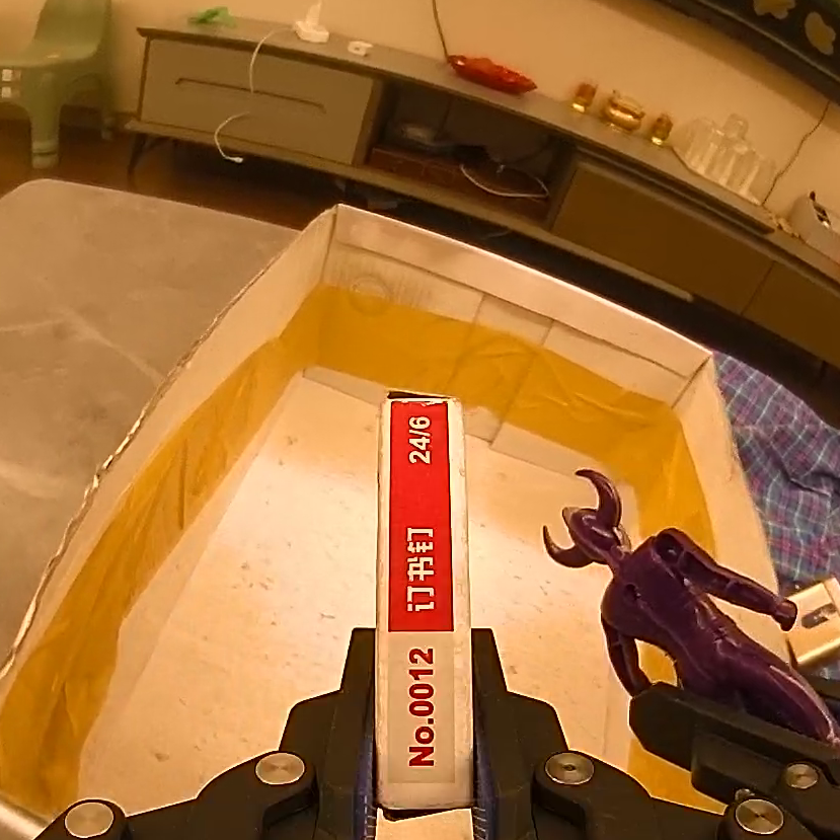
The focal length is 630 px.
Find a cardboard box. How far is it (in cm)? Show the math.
Position in the image: (422, 617)
Edges: (377, 602), (468, 602)
Span in the image = 468 - 377 = 91 px
Real span ~ 1.4 cm
Distance = focal length * real span / span in the image = 630 * 1.4 / 91 = 9.7 cm
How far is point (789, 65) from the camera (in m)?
1.151
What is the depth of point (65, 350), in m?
0.357
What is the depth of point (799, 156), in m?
1.407
